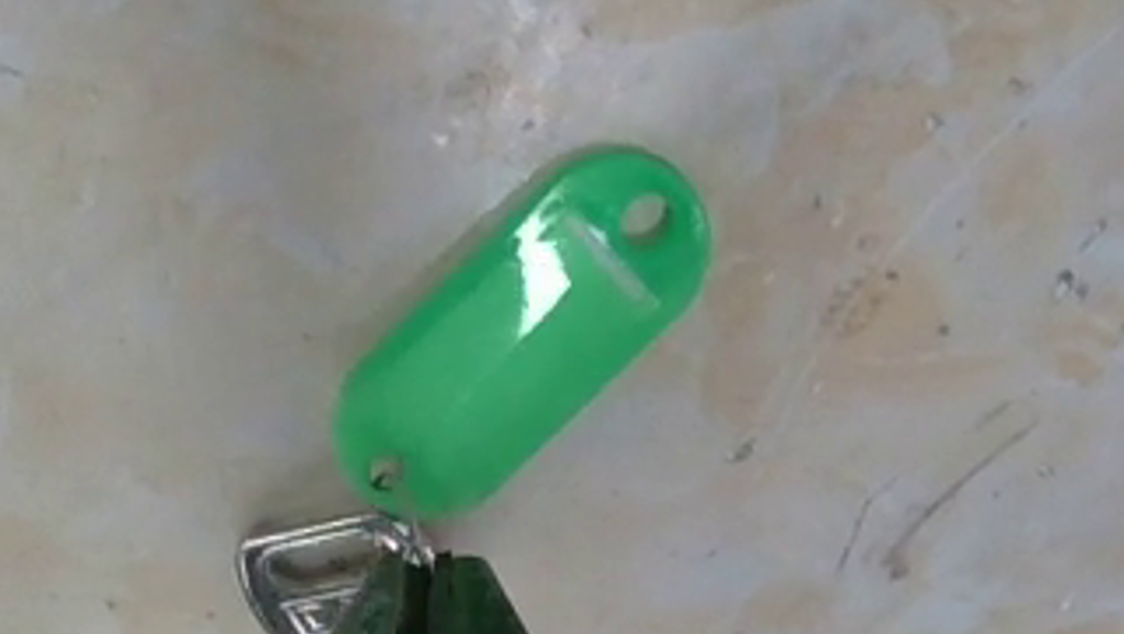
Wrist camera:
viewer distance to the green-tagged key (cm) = 14.7
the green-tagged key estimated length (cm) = 5.0
